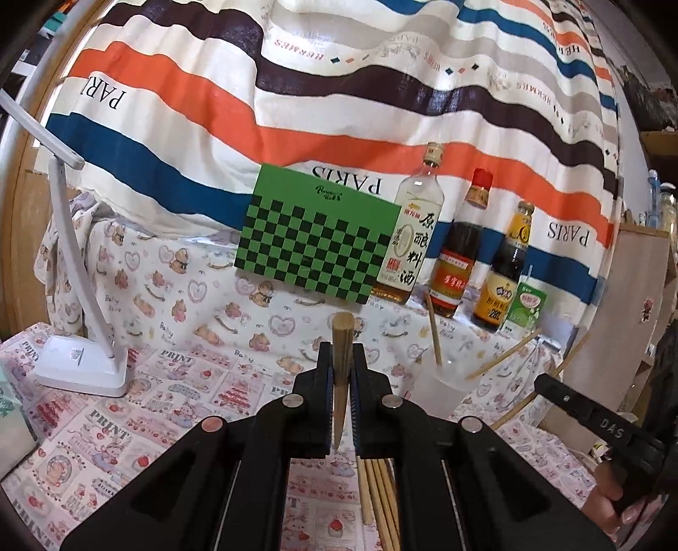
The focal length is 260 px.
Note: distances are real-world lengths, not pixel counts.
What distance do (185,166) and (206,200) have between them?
61mm

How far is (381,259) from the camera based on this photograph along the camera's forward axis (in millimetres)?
312

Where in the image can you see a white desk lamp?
(81, 360)

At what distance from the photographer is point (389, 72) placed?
28.4 centimetres

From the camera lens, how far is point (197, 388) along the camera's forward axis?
0.26 m

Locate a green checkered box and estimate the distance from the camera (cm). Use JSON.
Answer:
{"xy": [318, 246], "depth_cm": 30.1}

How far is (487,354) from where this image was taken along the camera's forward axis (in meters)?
0.39

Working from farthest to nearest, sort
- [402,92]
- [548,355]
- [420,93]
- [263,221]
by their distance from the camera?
[548,355] > [420,93] > [402,92] > [263,221]

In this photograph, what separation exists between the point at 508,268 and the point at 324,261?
315mm

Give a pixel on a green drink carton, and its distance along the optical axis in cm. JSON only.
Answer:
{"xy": [526, 310], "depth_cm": 40.9}

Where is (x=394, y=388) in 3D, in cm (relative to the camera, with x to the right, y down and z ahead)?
(9.2, 17.0, 39.3)

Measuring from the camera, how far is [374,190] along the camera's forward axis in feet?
1.38

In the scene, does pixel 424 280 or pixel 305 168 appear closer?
pixel 305 168

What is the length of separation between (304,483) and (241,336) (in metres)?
0.22

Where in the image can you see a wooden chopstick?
(341, 339)

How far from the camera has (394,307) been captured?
0.36 metres

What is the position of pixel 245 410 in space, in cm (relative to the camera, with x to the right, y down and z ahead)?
(-10.7, 14.7, 26.4)

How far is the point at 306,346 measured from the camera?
35.9 centimetres

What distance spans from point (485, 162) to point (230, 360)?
1.777ft

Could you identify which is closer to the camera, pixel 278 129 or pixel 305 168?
pixel 278 129

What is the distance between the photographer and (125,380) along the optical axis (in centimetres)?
20.4
